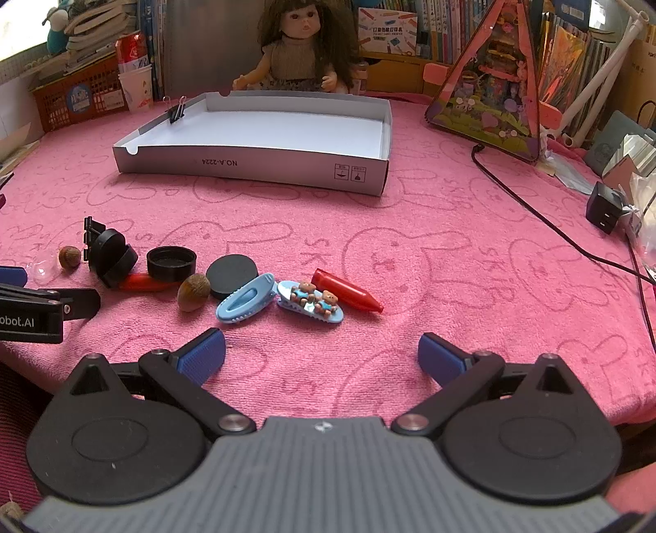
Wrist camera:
- At what distance from the camera does point <440, 209> appear?
- 10.0in or so.
- So how far away from us is point <263, 394> in this picture?
- It's roughly 5.4in from the lens.
- How far is point <534, 176> located from point <199, 407>?
- Just about 17.4in.
- Based on this photo, what's the distance between point <398, 353> and point <263, 394>?
- About 2.9in, straight-line.
- Depth estimate for point <534, 176>, please.
- Approximately 13.1in.
